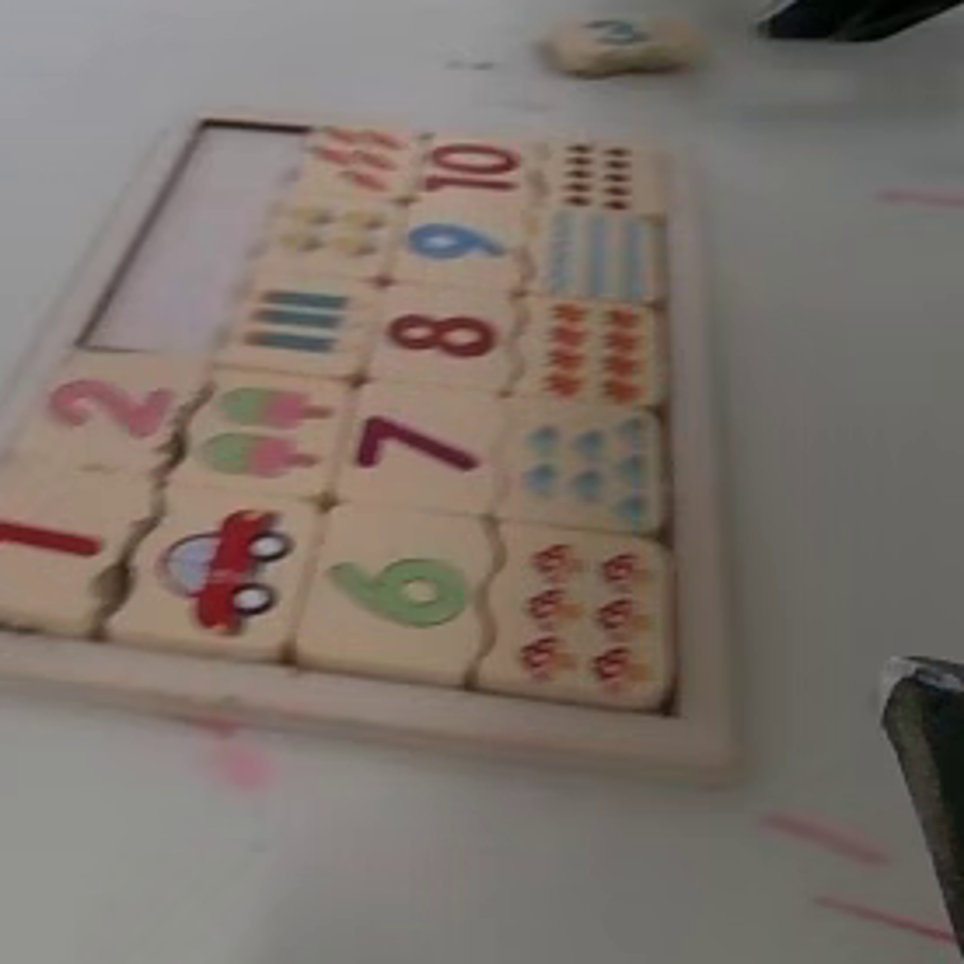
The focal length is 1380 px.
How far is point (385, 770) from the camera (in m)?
0.189
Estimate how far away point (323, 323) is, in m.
0.269
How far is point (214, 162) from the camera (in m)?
0.322
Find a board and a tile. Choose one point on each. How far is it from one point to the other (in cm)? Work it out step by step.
Board: at (371, 382), depth ≈ 25.3 cm
Tile: at (392, 609), depth ≈ 20.9 cm
Gap in the image plane ≈ 4.0 cm
Depth gap = 25.3 - 20.9 = 4.4 cm
Straight-line distance = √(gap in the image plane² + depth gap²) = √(4.0² + 4.4²) = 5.9 cm
